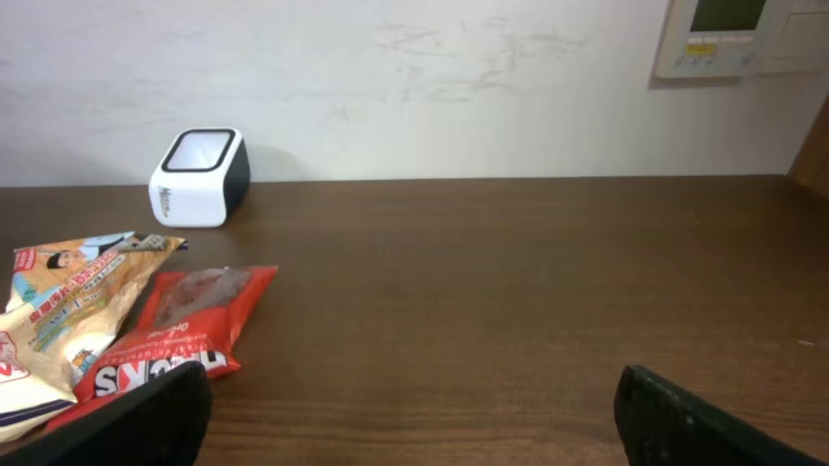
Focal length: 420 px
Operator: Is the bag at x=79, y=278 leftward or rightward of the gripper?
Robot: Left!
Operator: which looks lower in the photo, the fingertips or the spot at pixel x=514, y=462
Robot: In the photo, the spot at pixel x=514, y=462 appears lower than the fingertips.
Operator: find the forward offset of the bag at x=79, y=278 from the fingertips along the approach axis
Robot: About 19.3 cm along the axis.
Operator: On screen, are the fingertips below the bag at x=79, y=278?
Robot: Yes.
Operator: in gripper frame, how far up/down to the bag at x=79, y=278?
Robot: Go 8.9 cm down.
